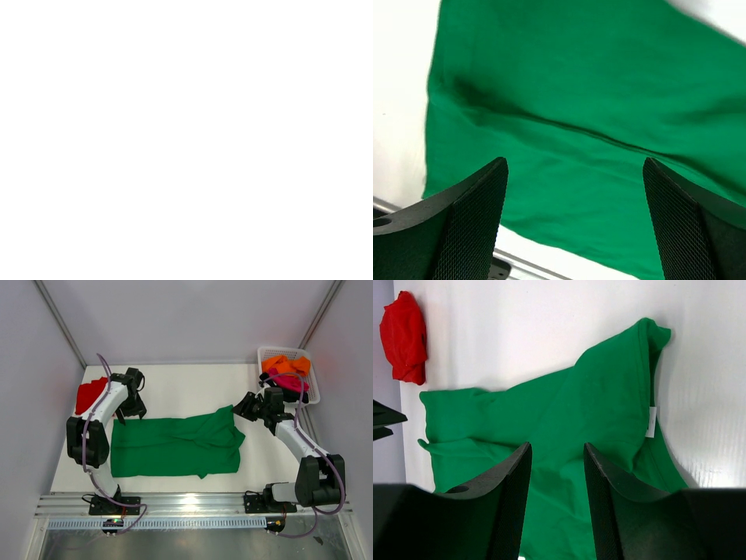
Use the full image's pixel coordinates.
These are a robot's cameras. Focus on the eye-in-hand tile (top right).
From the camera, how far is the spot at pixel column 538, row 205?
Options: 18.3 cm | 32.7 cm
32.7 cm
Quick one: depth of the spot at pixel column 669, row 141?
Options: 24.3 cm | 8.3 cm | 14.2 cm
24.3 cm
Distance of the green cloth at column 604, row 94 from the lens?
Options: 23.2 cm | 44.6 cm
23.2 cm
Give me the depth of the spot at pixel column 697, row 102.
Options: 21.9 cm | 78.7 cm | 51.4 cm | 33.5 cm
21.9 cm
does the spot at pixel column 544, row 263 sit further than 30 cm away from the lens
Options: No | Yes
Yes
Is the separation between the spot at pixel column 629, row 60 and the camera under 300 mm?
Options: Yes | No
Yes
